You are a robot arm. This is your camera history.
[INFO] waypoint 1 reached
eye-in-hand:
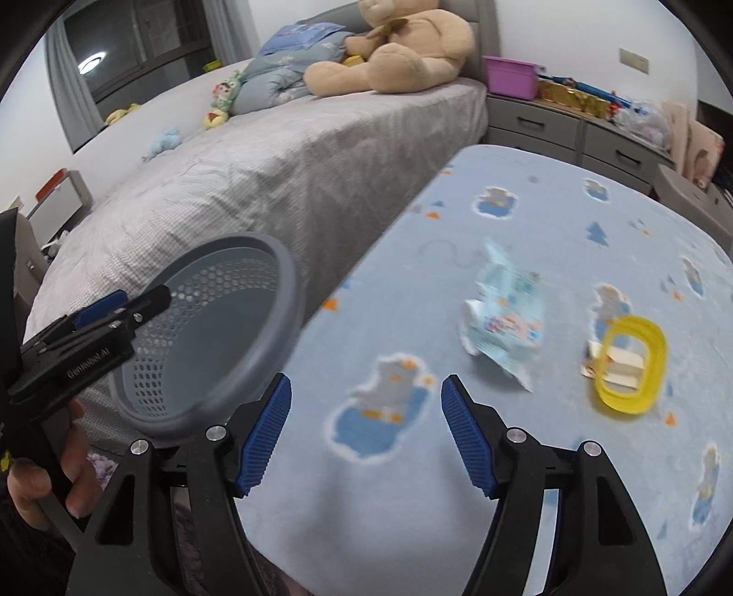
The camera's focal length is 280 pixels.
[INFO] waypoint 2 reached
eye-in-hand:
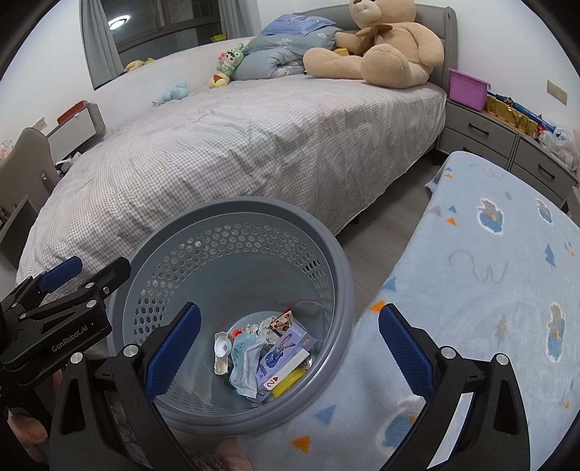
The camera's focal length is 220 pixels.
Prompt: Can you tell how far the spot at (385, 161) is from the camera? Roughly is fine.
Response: Around 0.67 m

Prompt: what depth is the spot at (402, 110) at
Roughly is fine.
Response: Around 0.59 m

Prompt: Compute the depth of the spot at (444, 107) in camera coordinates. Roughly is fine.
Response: Around 0.81 m

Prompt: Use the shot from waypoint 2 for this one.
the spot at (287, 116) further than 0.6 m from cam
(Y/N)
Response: N

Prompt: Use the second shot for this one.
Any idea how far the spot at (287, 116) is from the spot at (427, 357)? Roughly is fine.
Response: Around 0.46 m

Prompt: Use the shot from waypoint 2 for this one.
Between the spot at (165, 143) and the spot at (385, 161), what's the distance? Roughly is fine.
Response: Around 0.66 m

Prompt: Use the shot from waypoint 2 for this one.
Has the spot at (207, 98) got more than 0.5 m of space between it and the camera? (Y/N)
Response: Y

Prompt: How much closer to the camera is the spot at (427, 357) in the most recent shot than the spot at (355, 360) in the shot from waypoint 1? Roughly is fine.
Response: 0.16 m

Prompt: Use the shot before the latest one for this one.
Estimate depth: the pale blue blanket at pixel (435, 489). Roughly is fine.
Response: Around 0.15 m

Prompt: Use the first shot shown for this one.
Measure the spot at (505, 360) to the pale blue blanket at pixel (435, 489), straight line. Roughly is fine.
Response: Around 0.09 m

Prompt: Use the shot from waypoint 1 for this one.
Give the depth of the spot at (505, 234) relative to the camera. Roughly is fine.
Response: Around 0.28 m

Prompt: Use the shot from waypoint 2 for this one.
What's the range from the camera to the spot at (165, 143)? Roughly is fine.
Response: Around 0.39 m

